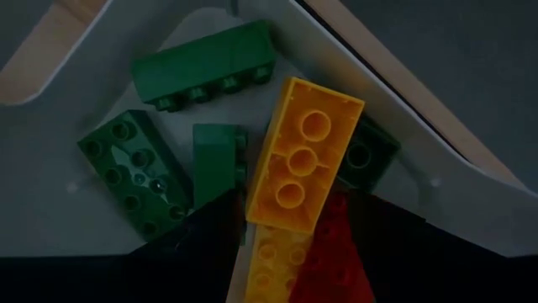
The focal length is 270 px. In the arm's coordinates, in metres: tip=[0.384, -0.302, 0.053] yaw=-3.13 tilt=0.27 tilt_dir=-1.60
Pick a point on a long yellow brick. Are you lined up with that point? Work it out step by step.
Long yellow brick: pixel (304, 157)
Where the gripper would land: (296, 193)
Gap right in the picture ≈ 0.003 m
Gap up in the picture ≈ 0.016 m
Picture right, in the arm's axes = (cos(yaw), sin(yaw)) = (cos(-3.13), sin(-3.13)) = (-1.000, -0.012)
Picture up, in the arm's axes = (-sin(yaw), cos(yaw)) = (0.012, -1.000)
Move = gap right · picture right + gap up · picture up = 0.003 · (-1.000, -0.012) + 0.016 · (0.012, -1.000) = (-0.003, -0.016) m
Target = tip + move = (0.384, -0.302) + (-0.003, -0.016) = (0.381, -0.318) m
Length of the move = √((-0.003)² + (-0.016)²) = 0.016 m
Lined up (within 0.02 m)? 0.016 < 0.02, so yes
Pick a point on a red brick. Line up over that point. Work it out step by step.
Red brick: pixel (336, 252)
Where the gripper would land: (296, 193)
Gap right in the picture ≈ 0.021 m
Gap up in the picture ≈ -0.032 m
Picture right, in the arm's axes = (cos(yaw), sin(yaw)) = (cos(-3.13), sin(-3.13)) = (-1.000, -0.012)
Picture up, in the arm's axes = (-sin(yaw), cos(yaw)) = (0.012, -1.000)
Move = gap right · picture right + gap up · picture up = 0.021 · (-1.000, -0.012) + (-0.032) · (0.012, -1.000) = (-0.021, 0.032) m
Target = tip + move = (0.384, -0.302) + (-0.021, 0.032) = (0.363, -0.270) m
Length of the move = √((-0.021)² + 0.032²) = 0.038 m
Lined up to begin with (within 0.02 m)? 0.038 ≥ 0.02, so no
